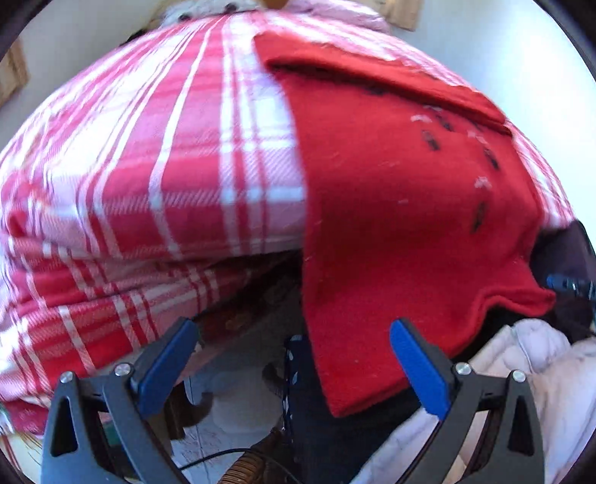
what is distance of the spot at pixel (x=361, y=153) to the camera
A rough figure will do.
12 centimeters
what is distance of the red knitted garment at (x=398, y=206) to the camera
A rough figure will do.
12 centimeters
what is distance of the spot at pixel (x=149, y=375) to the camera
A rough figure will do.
6 centimeters
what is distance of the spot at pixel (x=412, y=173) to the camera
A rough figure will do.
13 centimeters
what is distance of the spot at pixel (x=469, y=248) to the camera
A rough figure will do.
15 centimeters
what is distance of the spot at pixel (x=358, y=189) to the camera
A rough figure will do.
12 centimeters
